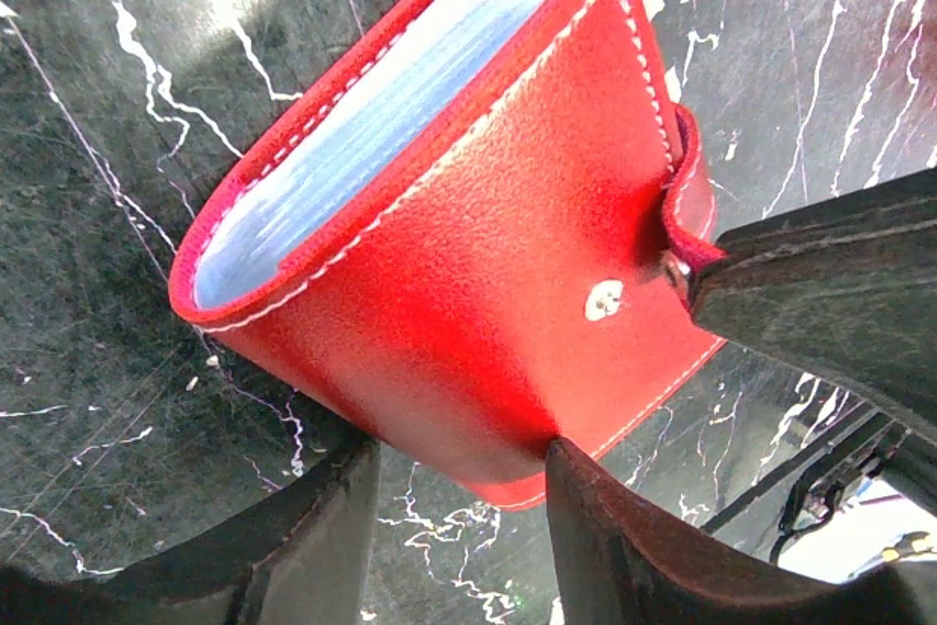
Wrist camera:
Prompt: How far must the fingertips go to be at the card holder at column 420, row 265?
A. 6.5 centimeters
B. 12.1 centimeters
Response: A

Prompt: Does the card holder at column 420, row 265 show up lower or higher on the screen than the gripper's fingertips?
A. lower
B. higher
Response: B

